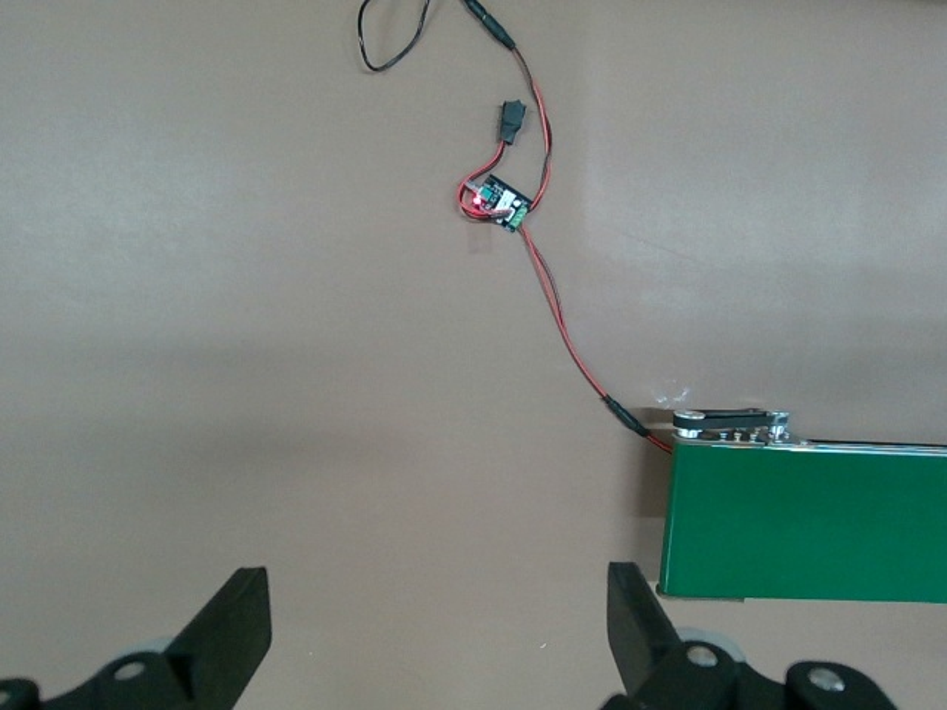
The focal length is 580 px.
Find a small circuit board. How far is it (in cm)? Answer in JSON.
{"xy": [497, 195], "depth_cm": 53.9}
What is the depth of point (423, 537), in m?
0.597
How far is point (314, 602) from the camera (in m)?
0.603
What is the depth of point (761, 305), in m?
0.574
